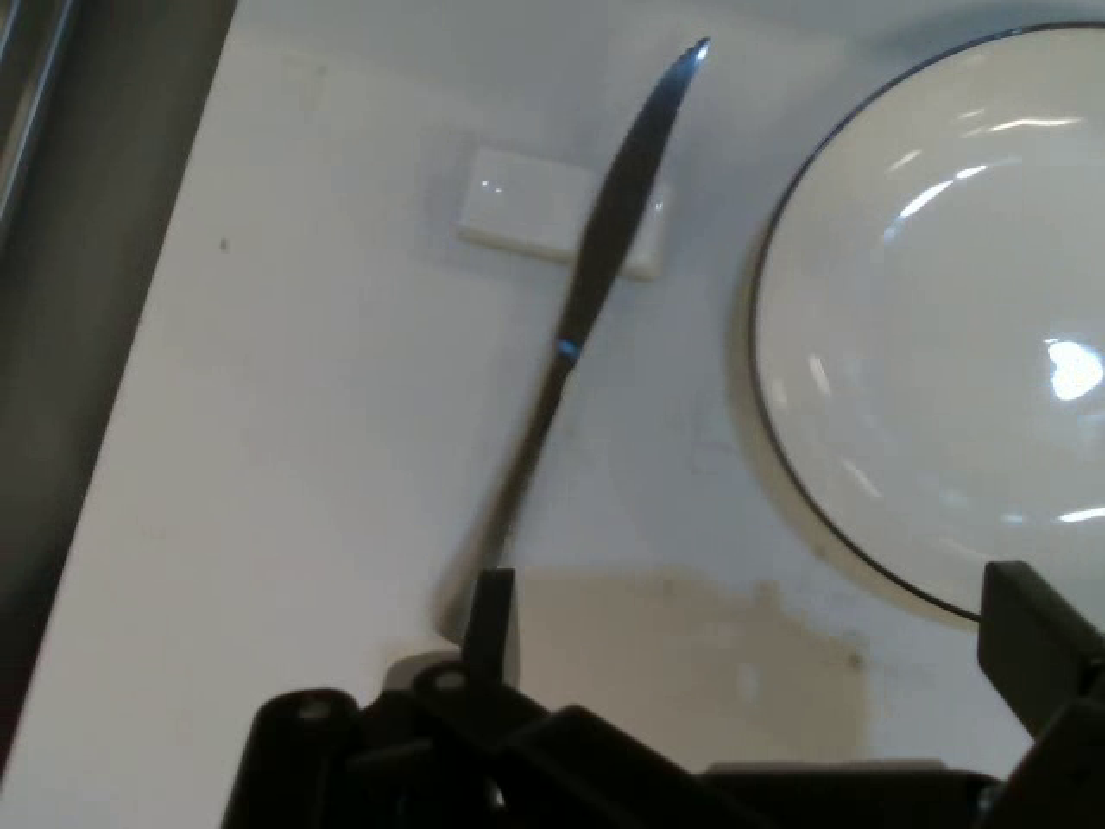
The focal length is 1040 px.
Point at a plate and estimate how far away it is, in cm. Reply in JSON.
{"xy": [952, 330], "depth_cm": 35.0}
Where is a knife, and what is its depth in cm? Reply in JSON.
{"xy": [587, 310], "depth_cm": 37.7}
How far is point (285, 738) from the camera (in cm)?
11.6
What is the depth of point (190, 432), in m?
0.411
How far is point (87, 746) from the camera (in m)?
0.409
